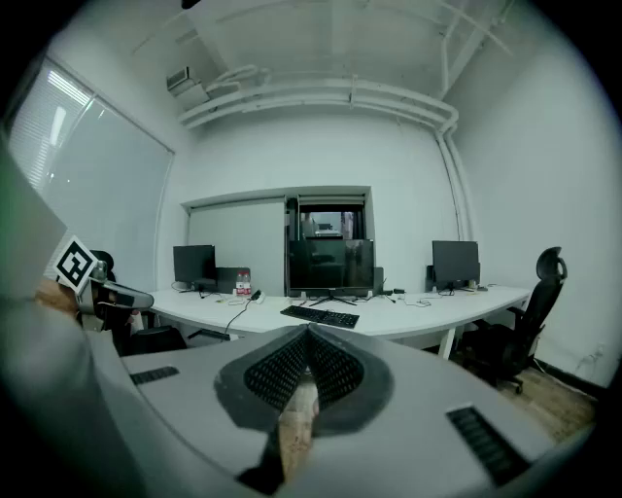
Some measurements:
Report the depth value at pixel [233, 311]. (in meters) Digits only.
0.798
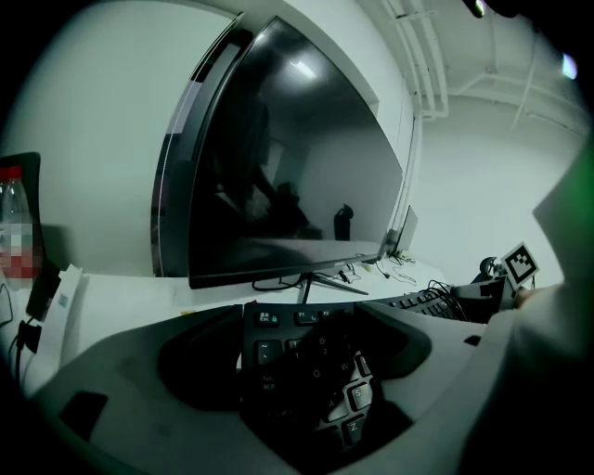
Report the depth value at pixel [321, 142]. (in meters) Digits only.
0.175
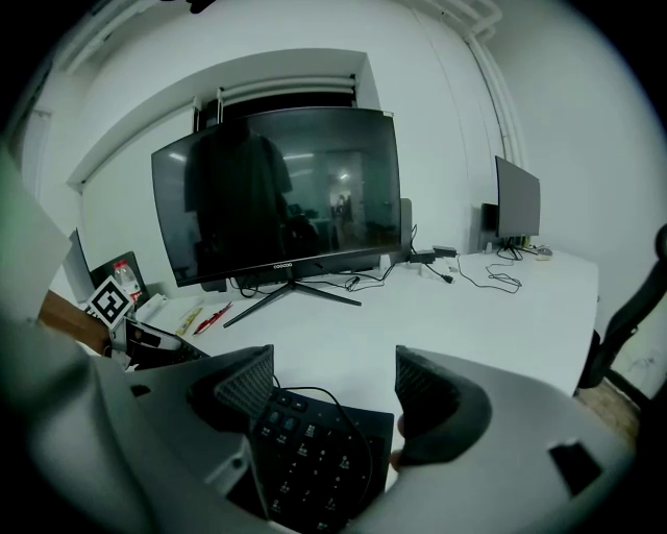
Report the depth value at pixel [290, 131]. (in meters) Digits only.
0.263
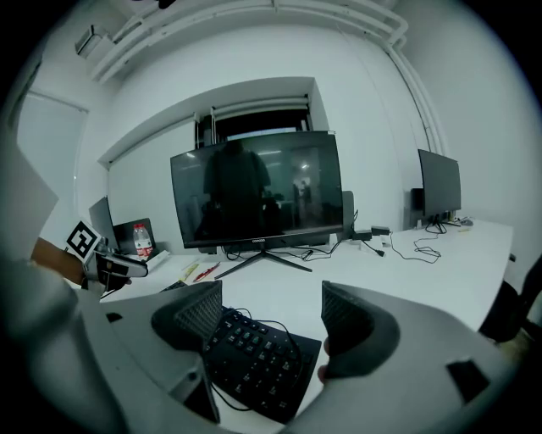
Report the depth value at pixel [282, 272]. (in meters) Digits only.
0.401
